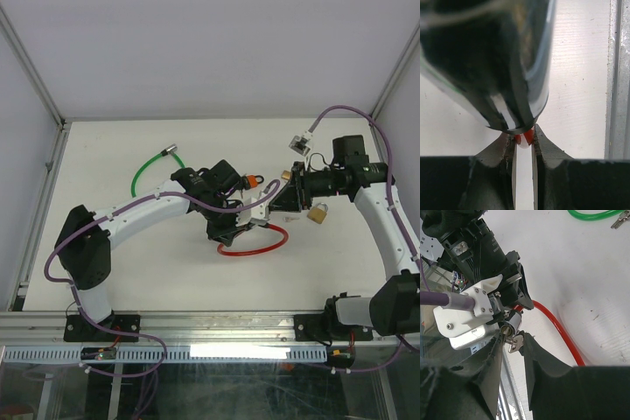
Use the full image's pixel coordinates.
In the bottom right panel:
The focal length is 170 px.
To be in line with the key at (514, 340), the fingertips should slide 0.1 centimetres to the right.
